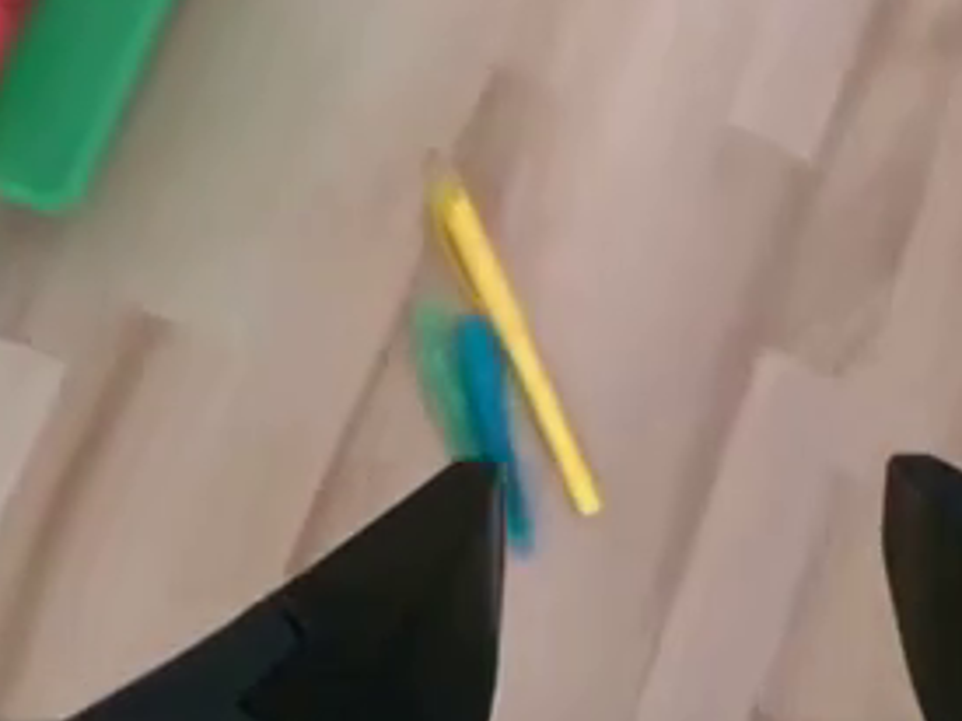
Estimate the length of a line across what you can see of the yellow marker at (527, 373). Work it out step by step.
Real size ≈ 14.1 cm
Edges: (433, 170), (592, 513)
Size in the image = √((592 - 433)² + (513 - 170)²) = 378 px
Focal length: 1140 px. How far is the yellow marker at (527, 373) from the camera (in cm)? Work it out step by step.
Depth = focal length × real size / size in the image = 1140 × 14.1 / 378 = 42.5 cm
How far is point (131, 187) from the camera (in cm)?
39.5
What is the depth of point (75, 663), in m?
0.373
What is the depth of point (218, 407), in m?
0.395
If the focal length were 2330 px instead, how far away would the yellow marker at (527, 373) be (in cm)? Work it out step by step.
Depth = focal length × real size / size in the image = 2330 × 14.1 / 378 = 86.9 cm
